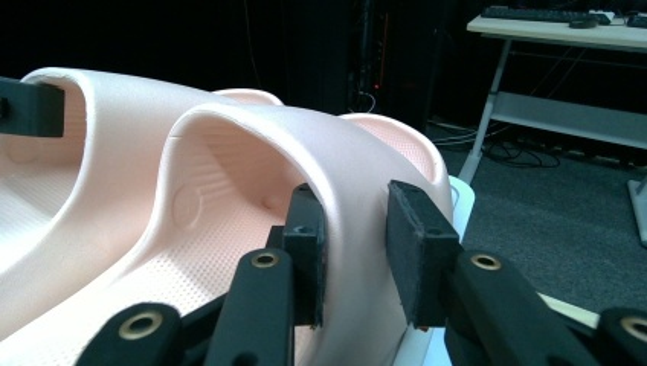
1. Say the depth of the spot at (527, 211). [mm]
Around 1500 millimetres.
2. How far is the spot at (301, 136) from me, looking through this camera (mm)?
Around 97 millimetres.
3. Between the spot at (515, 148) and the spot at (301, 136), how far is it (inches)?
Around 86.1 inches.
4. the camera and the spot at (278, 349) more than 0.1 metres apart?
Nope.
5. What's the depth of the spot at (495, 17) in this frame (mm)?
Around 1340 millimetres.
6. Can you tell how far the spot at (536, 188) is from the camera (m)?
Around 1.638 metres.
